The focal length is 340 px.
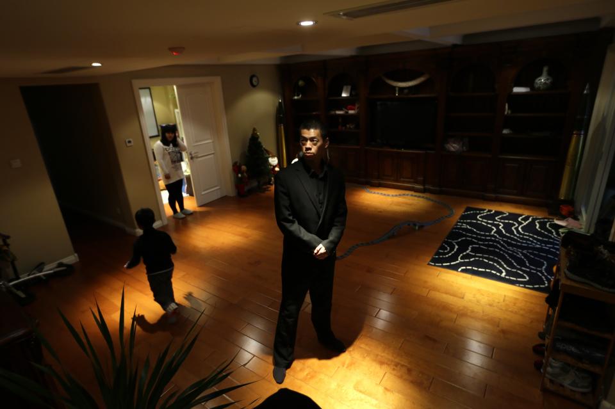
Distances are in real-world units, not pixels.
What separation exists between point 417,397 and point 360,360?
457 mm

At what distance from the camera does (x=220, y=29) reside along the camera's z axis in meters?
1.72

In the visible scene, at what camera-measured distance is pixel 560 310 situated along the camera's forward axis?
80.7 inches

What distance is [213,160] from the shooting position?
6258 mm

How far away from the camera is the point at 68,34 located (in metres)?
1.46

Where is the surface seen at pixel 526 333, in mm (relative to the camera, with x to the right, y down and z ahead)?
(1771, 1042, 2717)

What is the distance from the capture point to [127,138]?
460cm

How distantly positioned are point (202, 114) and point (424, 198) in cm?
417

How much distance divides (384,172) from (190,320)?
4.70m

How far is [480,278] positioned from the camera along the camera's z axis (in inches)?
137

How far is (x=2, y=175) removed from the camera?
11.9 ft

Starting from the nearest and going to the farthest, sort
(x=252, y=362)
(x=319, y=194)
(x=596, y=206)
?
(x=319, y=194) < (x=252, y=362) < (x=596, y=206)

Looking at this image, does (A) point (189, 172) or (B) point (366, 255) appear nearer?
(B) point (366, 255)

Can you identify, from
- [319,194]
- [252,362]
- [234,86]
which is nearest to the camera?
[319,194]

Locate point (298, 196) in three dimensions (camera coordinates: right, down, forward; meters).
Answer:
(-0.06, -0.05, 2.11)

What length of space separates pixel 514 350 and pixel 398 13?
2504mm

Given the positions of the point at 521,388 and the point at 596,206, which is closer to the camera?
the point at 521,388

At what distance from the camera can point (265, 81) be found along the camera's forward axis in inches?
269

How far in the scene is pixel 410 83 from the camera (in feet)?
19.3

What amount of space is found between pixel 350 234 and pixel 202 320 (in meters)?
2.29

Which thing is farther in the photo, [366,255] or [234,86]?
[234,86]

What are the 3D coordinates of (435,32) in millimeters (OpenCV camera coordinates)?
(1534, -2050, 4008)

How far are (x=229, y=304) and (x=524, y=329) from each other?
8.48ft
